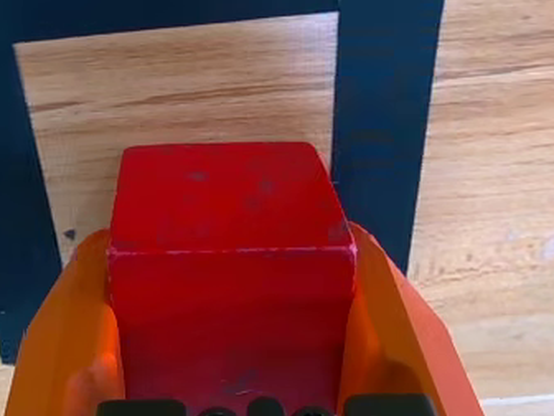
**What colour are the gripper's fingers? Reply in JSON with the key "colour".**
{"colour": "orange"}

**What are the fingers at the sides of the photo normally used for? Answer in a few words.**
Gripping and holding objects

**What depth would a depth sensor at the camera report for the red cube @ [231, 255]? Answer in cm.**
10.5 centimetres

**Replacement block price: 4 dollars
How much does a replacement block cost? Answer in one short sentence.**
A replacement block costs 4 dollars.

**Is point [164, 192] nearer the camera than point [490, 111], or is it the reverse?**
point [164, 192]

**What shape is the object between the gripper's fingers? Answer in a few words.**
A cube or block

